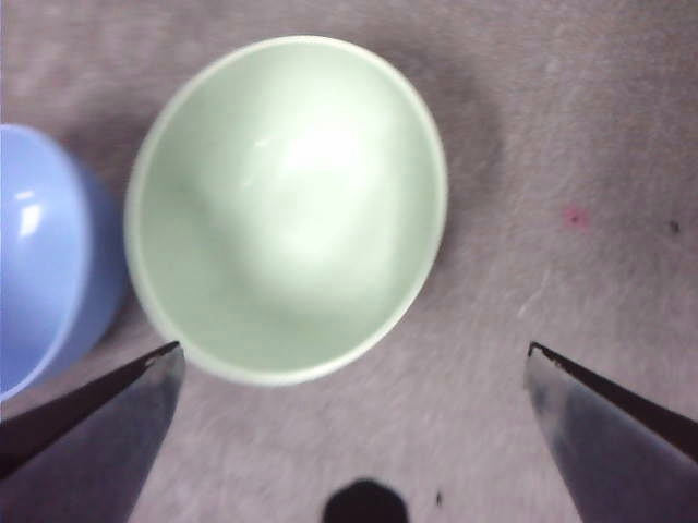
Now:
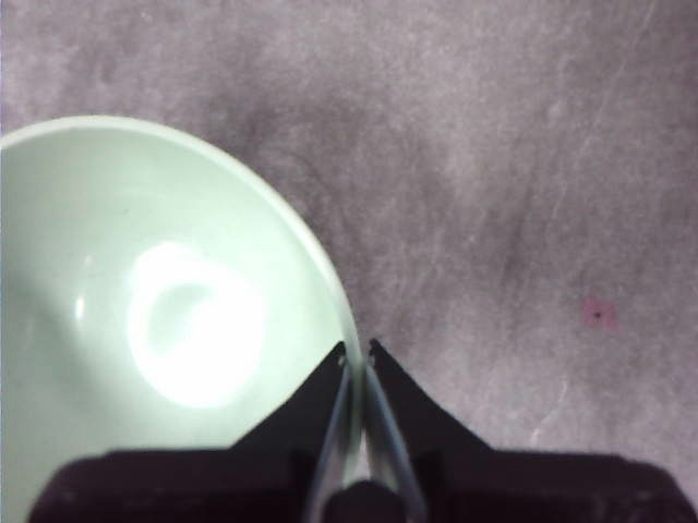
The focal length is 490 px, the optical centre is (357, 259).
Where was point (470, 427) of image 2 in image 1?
[474, 304]
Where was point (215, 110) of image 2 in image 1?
hidden
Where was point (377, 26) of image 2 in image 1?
[417, 0]
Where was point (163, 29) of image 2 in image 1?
out of view
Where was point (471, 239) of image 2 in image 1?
[483, 163]
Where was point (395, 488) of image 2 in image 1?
on the gripper
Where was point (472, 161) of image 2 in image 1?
[486, 105]
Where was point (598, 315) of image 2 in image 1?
[574, 219]
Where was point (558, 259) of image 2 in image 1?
[548, 178]
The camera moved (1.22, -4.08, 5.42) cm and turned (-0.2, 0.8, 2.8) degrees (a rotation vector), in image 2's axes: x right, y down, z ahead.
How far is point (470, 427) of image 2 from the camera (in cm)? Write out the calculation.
In image 1: (474, 304)
Lens distortion: small
With the camera's turn undone = (474, 304) rotated by (0.2, -0.8, -2.8) degrees = (469, 297)
Parallax in y = 297 − 427 = -130 px
Pixels from centre = 297 − 259 = 38 px
Depth = (focal length × move down − pixels from centre × move ahead) / parallax = (490 × (-4.08) − 38 × 5.42) / (-130) = (-1999.2 − 205.96) / (-130) = -2205.16 / (-130) = 17.0 cm
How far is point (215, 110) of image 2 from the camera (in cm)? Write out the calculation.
In image 1: hidden, so can't triangulate
Depth ≈ 21.1 cm
